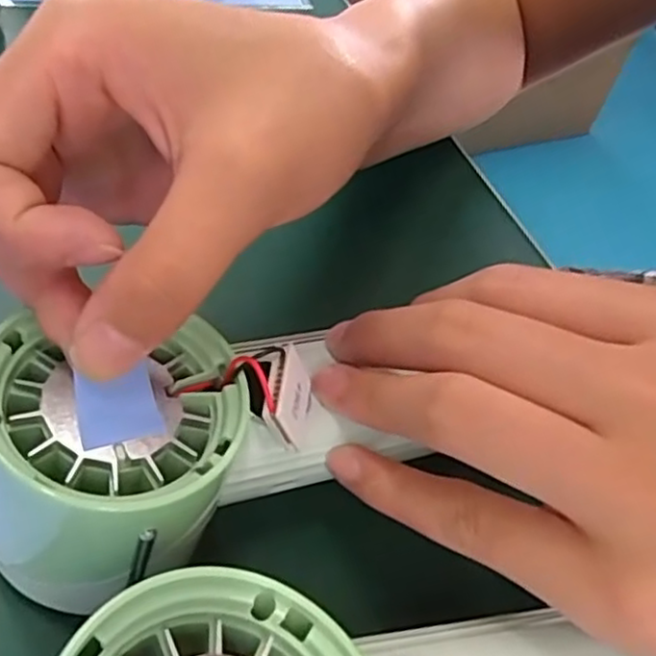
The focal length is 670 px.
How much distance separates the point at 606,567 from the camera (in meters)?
0.146

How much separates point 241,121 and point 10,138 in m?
0.049

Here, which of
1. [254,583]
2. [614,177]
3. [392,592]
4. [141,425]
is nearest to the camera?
[254,583]

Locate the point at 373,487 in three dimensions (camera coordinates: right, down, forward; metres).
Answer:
(0.010, 0.040, 0.175)

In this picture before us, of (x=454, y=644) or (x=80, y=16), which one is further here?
(x=454, y=644)

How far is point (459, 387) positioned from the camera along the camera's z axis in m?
0.153

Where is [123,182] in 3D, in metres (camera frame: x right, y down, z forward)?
(-0.058, -0.041, 0.182)

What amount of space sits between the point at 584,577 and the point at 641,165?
87.3 cm

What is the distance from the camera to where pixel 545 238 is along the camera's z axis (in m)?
0.976

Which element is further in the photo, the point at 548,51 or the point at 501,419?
the point at 548,51

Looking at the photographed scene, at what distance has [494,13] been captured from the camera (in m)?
0.308

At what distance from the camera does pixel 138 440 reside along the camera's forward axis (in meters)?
0.150

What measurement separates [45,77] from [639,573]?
0.154 metres

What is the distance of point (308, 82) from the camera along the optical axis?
152mm

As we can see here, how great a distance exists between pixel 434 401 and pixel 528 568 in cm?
4.1

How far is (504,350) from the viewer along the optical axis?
155mm

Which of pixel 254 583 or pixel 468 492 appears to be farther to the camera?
pixel 468 492

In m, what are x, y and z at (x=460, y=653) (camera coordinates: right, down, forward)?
(0.028, 0.072, 0.156)

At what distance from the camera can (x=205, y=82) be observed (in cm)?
14.3

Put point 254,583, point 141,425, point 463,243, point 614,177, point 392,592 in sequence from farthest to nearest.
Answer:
point 614,177 → point 463,243 → point 392,592 → point 141,425 → point 254,583

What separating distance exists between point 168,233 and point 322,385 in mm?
68

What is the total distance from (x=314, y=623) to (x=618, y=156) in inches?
35.61

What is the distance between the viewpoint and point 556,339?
156 mm
